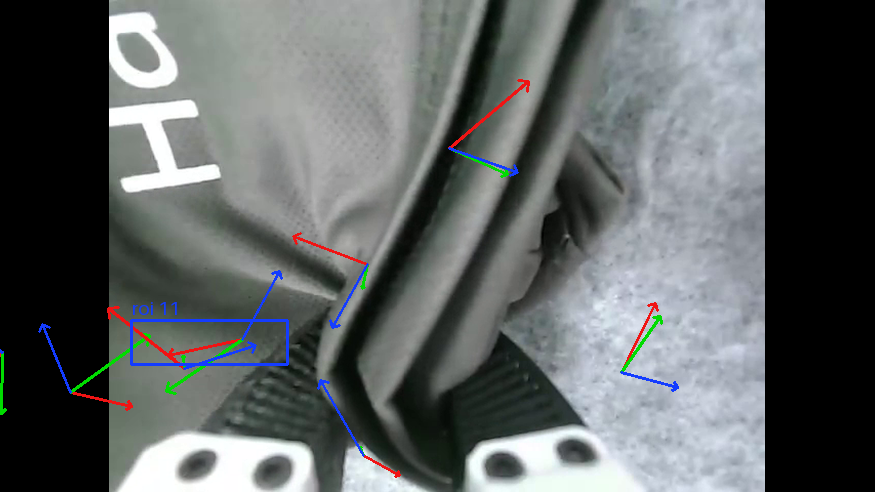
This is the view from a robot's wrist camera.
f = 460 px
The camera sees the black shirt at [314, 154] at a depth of ten centimetres.
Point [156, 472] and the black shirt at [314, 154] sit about six centimetres from each other.
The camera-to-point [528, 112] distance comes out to nine centimetres.
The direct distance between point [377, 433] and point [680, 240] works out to eight centimetres.
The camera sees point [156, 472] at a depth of seven centimetres.
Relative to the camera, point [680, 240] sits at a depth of ten centimetres.
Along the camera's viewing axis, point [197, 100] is ten centimetres out.
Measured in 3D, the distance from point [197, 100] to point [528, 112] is seven centimetres.
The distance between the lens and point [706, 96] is nine centimetres.
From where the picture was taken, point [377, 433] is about ten centimetres away.
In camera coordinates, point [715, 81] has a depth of nine centimetres.
